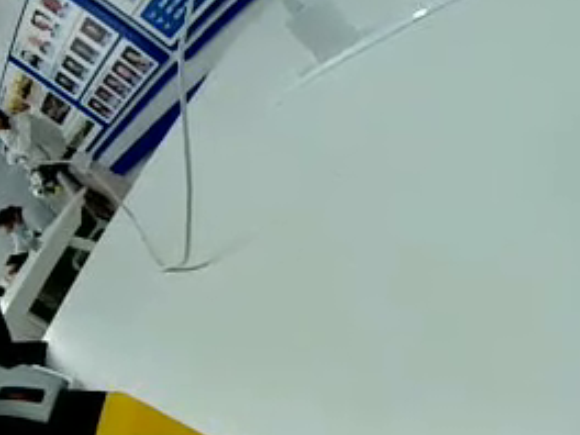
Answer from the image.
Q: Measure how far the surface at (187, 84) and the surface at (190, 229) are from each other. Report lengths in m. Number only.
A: 2.586
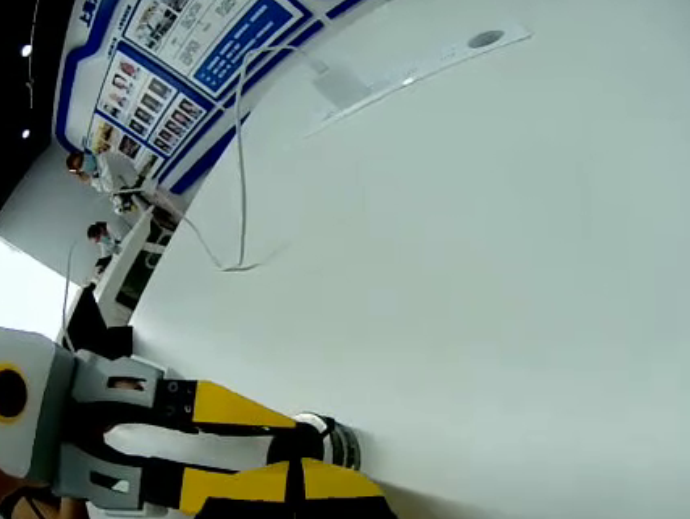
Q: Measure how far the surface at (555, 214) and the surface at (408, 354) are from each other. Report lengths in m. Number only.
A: 0.094
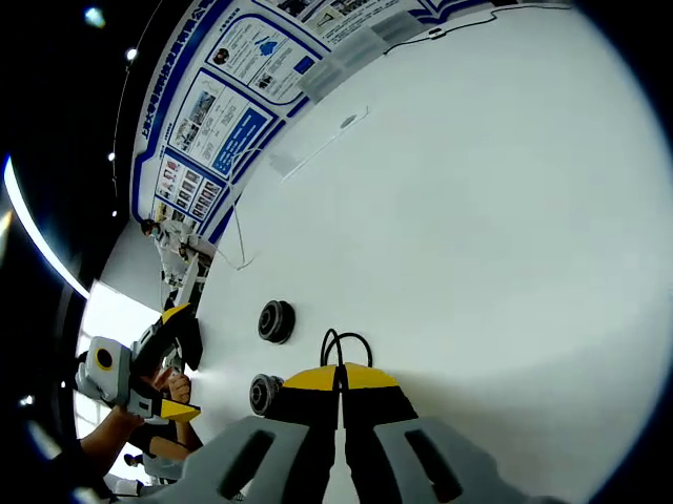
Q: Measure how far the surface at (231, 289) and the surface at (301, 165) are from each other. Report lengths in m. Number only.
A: 0.292
